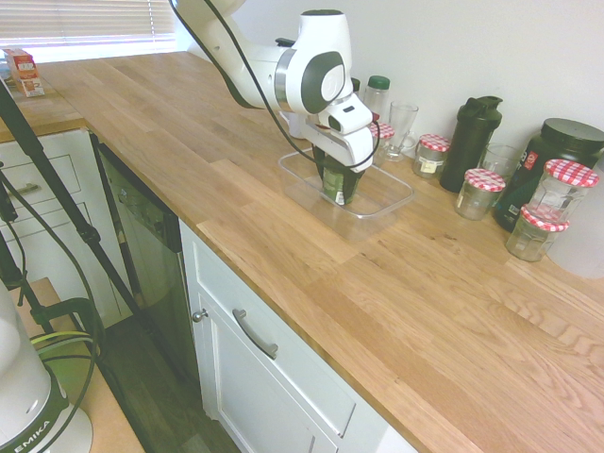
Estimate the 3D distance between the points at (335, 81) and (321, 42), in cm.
5.7
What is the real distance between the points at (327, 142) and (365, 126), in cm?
9.2
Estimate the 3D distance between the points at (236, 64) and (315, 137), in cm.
24.1
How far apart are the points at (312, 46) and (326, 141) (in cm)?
20.8
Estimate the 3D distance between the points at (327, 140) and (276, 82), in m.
0.20
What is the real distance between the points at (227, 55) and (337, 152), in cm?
26.6
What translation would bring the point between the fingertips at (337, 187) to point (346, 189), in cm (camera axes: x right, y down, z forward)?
1.4, 1.0, -5.7
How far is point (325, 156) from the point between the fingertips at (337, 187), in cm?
7.2
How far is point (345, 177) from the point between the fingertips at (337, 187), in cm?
7.6
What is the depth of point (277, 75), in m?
0.54
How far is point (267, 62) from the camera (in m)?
0.55
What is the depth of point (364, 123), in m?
0.63
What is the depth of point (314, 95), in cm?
53.3
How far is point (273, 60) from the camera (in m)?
0.54
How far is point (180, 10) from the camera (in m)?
0.43
